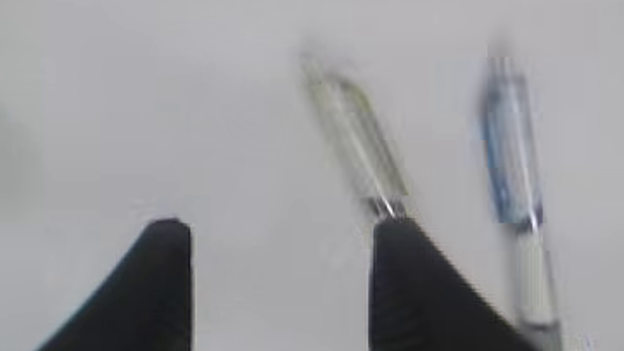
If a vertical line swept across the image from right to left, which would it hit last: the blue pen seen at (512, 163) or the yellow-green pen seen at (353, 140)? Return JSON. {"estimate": "the yellow-green pen"}
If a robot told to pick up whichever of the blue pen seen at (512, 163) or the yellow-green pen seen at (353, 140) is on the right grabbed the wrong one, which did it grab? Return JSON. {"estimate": "the yellow-green pen"}
